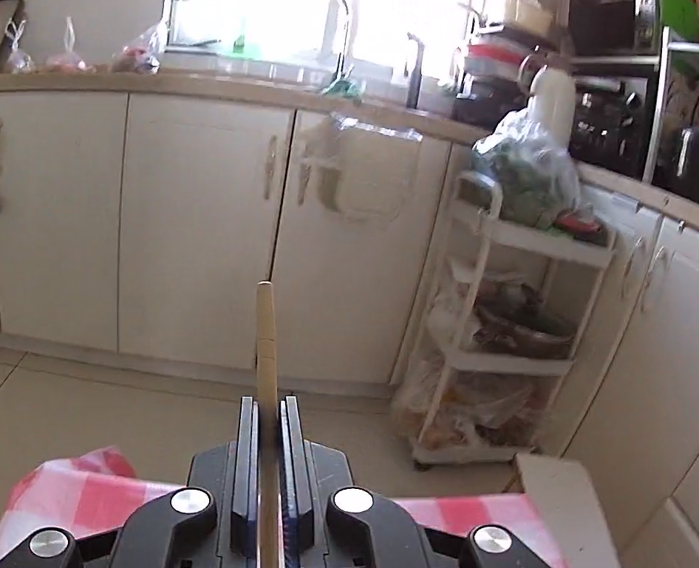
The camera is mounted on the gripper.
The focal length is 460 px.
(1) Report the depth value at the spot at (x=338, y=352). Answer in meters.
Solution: 1.182 meters, roughly.
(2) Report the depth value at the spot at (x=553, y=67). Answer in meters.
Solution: 1.077 meters, roughly.
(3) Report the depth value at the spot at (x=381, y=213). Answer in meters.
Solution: 0.937 meters, roughly.
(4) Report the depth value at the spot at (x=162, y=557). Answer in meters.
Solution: 0.058 meters, roughly.
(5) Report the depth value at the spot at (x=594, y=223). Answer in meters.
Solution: 0.895 meters, roughly.
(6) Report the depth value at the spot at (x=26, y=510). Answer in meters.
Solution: 0.266 meters, roughly.
